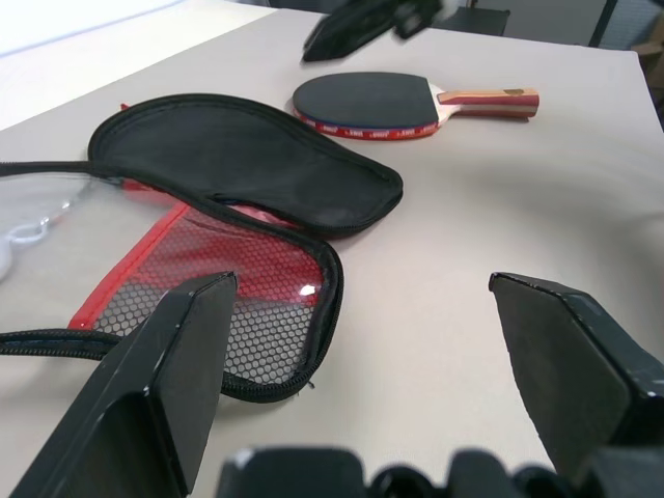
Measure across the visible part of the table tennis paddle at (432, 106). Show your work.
Actual size ≈ 24.2 cm
Edge pixels: (294, 106), (537, 106)
Size in pixels = 537 - 294 = 243 px
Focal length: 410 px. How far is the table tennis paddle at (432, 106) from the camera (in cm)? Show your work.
Distance = focal length × actual size / size in pixels = 410 × 24.2 / 243 = 40.8 cm
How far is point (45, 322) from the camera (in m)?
0.218
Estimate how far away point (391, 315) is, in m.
0.227
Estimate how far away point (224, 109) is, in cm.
40.3
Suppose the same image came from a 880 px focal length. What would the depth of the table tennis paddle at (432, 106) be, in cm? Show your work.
Distance = focal length × actual size / size in pixels = 880 × 24.2 / 243 = 87.6 cm
